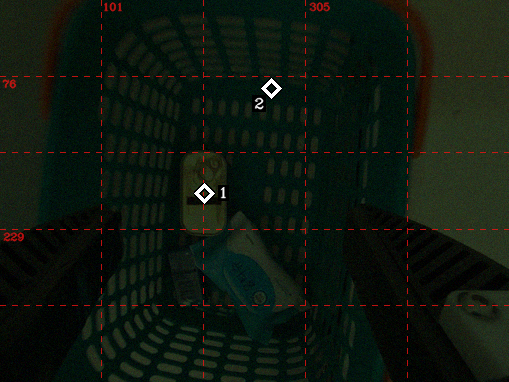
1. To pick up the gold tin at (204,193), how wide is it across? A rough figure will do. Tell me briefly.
Close to 6 cm.
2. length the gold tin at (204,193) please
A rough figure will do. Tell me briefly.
Somewhere around 10 cm.
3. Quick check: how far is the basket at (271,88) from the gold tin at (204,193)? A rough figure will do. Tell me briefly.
Around 16 cm.
